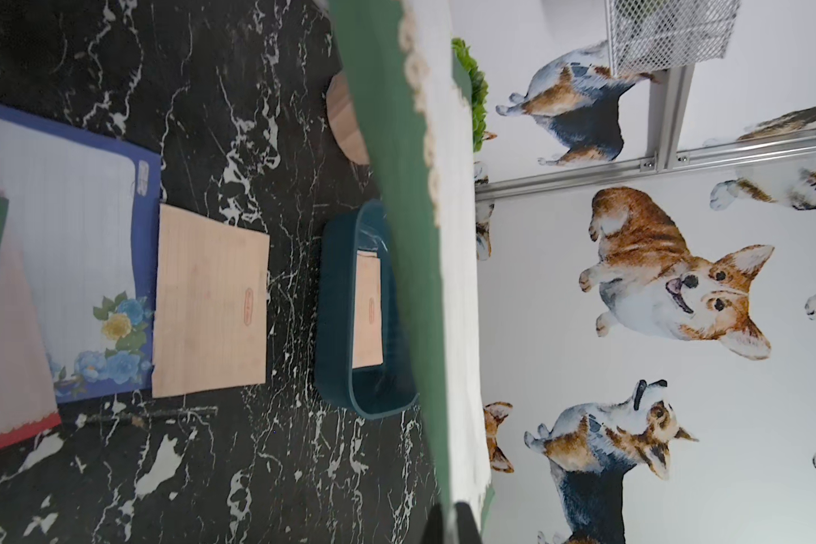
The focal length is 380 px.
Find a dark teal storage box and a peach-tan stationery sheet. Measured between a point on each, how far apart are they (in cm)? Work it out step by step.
Dark teal storage box: pixel (375, 390), depth ≈ 53.2 cm
Peach-tan stationery sheet: pixel (213, 257), depth ≈ 32.7 cm
Difference in the image plane ≈ 17.7 cm
Depth difference = 53.2 − 32.7 = 20.5 cm
Distance = √(difference in the image plane² + depth difference²) = √(17.7² + 20.5²) = 27.1 cm
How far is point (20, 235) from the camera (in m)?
0.223
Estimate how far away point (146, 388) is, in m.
0.284
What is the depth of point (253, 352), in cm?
36.6
